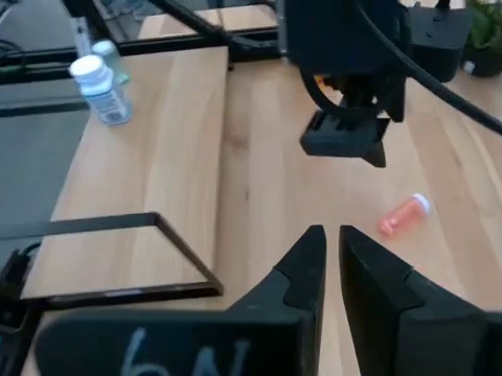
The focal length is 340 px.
required jaw opening for the white bottle at pixel (103, 93)	0.04 meters
sensor-to-small orange bottle at pixel (414, 209) distance	0.42 meters
the white bottle at pixel (103, 93) range from camera	0.44 meters
